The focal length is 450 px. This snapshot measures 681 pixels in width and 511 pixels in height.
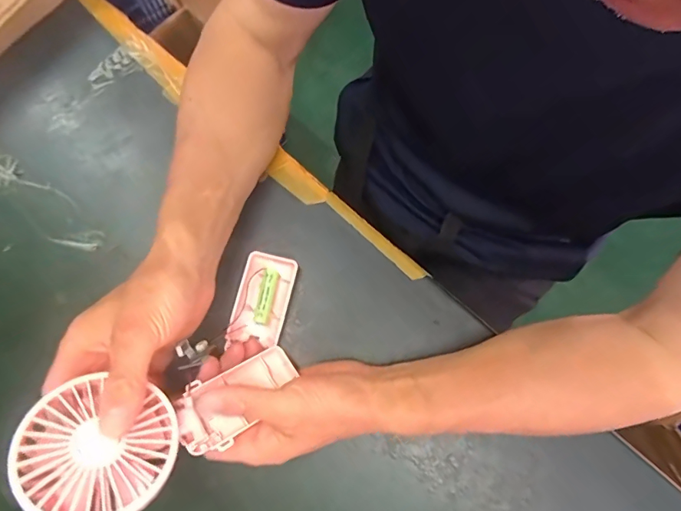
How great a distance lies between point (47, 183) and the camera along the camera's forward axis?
1.425 feet

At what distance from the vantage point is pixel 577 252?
0.489 metres

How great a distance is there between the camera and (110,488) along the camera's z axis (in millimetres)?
256

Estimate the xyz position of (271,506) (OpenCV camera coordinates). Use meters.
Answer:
(-0.057, 0.208, 0.371)

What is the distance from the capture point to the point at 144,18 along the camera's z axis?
52.14 inches

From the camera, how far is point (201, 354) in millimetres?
353

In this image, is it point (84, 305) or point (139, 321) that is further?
point (84, 305)

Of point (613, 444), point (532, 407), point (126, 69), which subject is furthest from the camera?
point (126, 69)

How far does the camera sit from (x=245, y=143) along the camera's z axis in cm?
38.7

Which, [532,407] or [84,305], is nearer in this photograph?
[532,407]

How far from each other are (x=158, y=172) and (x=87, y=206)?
0.073m

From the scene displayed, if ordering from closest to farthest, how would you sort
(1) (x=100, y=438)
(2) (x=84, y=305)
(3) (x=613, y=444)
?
(1) (x=100, y=438) < (3) (x=613, y=444) < (2) (x=84, y=305)

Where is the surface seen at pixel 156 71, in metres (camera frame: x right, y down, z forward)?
(-0.190, -0.190, 0.464)

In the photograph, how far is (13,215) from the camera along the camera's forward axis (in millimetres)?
424

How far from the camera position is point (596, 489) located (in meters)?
0.363

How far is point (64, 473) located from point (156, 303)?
0.106 m

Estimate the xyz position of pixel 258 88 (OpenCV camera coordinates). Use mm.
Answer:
(-72, -146, 392)

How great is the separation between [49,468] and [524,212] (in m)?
0.402

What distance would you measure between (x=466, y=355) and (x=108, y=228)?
342mm

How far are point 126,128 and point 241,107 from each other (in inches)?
5.80

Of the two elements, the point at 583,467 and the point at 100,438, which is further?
the point at 583,467

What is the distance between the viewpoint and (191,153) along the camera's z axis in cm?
35.9

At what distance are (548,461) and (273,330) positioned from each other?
25.6 cm
